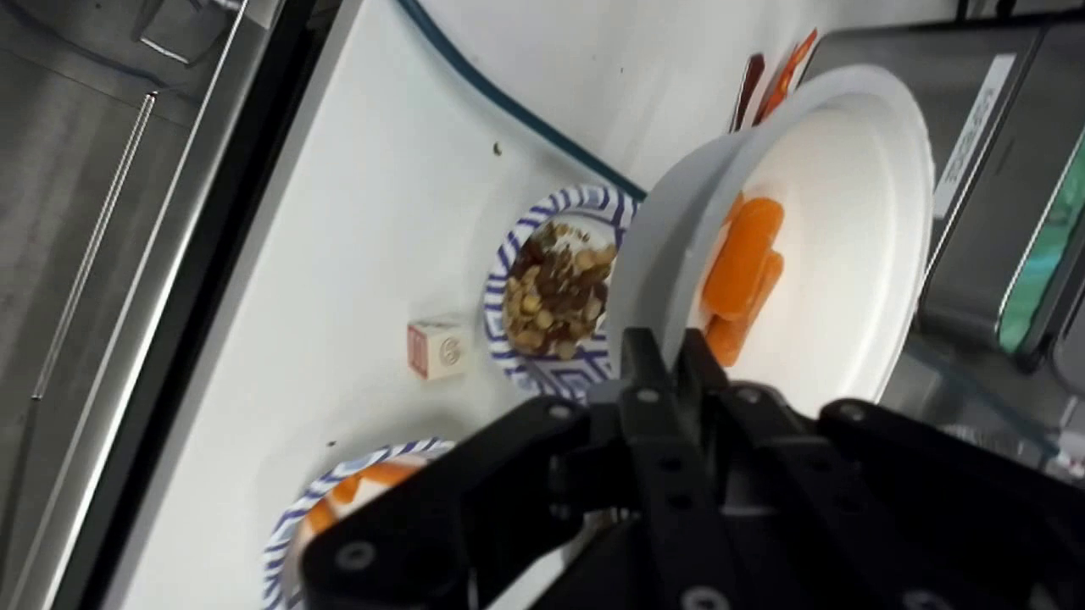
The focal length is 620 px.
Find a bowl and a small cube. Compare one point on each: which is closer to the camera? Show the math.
Bowl: pixel (593, 208), depth ≈ 41.7 cm
Small cube: pixel (435, 333), depth ≈ 37.4 cm
Depths: 37.4 < 41.7
Answer: small cube
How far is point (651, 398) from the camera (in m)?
0.126
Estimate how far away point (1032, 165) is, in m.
0.397
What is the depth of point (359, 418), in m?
0.387
